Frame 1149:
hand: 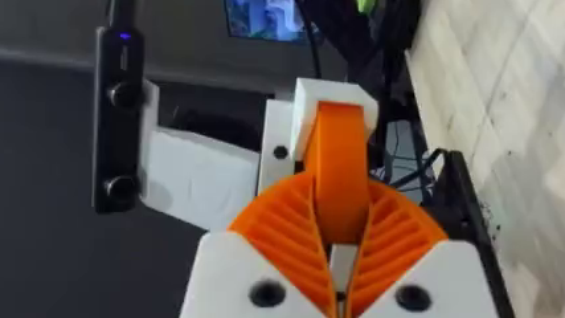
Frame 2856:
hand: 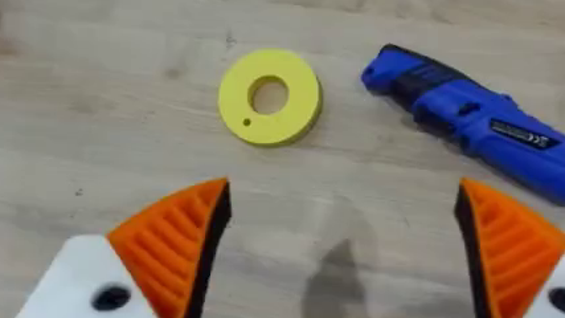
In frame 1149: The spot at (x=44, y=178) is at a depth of 2.66 metres.
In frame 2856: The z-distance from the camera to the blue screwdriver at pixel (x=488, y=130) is 0.36 metres.
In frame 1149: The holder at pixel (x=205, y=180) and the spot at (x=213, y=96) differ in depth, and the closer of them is the holder at pixel (x=205, y=180).
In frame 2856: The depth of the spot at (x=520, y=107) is 0.40 metres.
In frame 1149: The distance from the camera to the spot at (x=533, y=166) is 0.34 metres.
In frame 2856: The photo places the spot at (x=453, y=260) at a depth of 0.38 metres.
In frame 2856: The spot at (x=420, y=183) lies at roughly 0.40 metres from the camera.
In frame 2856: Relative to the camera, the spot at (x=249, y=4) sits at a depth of 0.47 metres.
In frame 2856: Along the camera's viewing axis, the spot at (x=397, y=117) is 0.42 metres out.
